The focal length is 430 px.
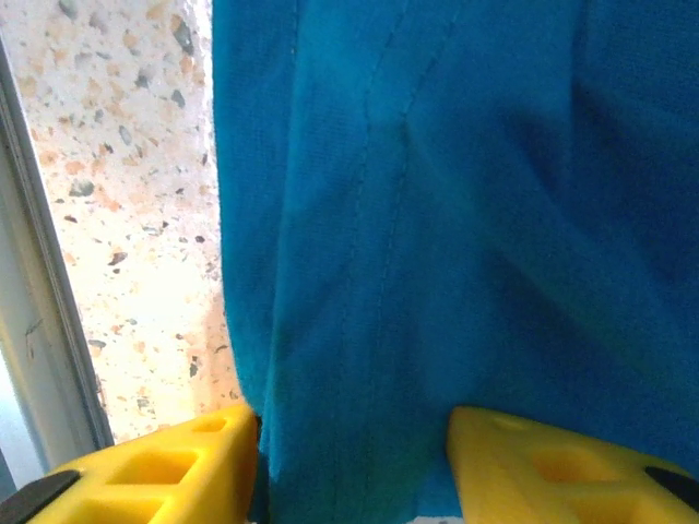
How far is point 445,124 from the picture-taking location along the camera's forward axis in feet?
0.210

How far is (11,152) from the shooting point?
7.4 cm

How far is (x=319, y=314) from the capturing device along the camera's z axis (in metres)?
0.071

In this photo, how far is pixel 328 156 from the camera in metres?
0.065

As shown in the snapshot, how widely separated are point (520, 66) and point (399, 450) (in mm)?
69

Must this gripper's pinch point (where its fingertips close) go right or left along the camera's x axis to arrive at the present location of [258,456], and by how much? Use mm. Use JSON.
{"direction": "left", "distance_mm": 20}

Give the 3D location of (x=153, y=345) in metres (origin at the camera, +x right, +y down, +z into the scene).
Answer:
(-0.040, 0.016, 0.087)

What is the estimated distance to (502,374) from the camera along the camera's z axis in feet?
0.264

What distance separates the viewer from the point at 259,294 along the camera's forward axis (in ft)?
0.245

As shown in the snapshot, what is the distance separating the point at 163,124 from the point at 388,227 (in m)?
0.042

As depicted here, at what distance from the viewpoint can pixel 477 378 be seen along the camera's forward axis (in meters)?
0.080

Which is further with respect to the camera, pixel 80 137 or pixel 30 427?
pixel 30 427

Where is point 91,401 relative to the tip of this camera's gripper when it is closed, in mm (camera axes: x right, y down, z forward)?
(-60, -4, 2)

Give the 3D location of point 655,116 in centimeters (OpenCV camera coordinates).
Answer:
(4.7, -2.3, 6.5)

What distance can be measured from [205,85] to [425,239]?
0.144ft

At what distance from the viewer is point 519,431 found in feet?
0.246

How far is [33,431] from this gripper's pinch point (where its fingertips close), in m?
0.073

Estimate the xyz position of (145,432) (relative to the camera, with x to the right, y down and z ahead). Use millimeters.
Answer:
(-46, 37, 95)

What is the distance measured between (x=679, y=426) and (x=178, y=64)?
0.112 meters

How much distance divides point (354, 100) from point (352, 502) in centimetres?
7.5

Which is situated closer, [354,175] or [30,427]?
[354,175]

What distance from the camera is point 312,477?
8.0 cm

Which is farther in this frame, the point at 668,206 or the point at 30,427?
the point at 30,427

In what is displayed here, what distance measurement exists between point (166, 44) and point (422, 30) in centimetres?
4.0
